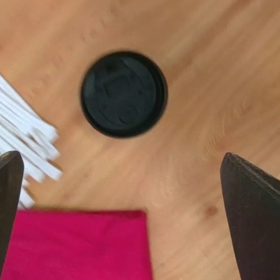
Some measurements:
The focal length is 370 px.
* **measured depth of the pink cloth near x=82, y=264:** 18 inches.
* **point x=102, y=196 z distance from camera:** 19 inches.
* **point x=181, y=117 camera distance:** 18 inches.
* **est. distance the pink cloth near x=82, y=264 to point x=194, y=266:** 5 inches.
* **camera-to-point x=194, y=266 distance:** 18 inches.
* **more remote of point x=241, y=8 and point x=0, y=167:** Point x=241, y=8.
